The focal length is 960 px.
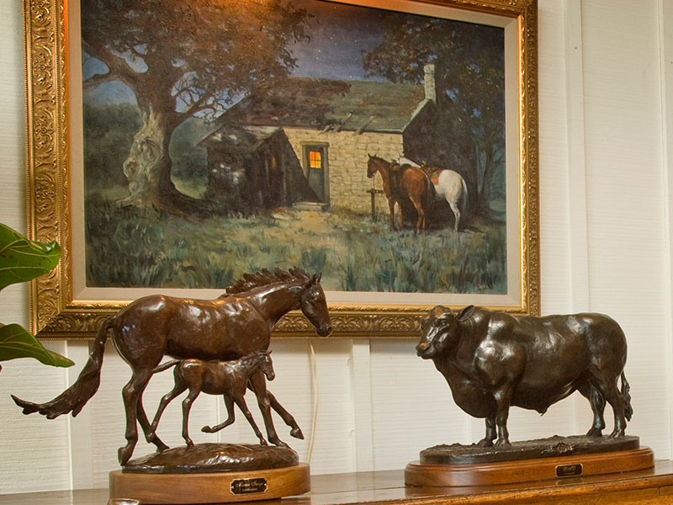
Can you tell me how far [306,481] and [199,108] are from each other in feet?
3.82

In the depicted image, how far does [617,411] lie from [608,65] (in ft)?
4.59

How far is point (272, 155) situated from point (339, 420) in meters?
0.82

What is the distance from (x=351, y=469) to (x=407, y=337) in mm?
438

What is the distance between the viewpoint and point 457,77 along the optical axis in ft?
10.4

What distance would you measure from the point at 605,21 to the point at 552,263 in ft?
3.02

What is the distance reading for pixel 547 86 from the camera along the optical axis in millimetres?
3342

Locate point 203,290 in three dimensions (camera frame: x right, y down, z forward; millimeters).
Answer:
(-378, 108, 2719)

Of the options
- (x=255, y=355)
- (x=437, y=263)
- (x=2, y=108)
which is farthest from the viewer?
(x=437, y=263)

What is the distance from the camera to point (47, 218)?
254cm

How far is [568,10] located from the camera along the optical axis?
339 centimetres

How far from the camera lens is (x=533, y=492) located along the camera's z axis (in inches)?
86.4

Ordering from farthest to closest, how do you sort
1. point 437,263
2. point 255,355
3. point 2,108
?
point 437,263, point 2,108, point 255,355

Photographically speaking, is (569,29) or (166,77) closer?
(166,77)

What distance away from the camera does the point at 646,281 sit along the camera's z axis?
3445mm

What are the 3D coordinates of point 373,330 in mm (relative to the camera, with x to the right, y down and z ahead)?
(114, 236, 2916)

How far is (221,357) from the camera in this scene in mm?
2150

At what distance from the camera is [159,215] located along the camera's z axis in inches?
106

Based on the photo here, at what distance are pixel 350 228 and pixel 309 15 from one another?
67 cm

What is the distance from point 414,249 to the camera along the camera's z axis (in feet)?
9.92

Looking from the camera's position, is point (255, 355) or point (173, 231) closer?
point (255, 355)

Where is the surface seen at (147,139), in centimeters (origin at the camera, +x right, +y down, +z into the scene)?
(-53, -32, 270)

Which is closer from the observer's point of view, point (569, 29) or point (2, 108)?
point (2, 108)
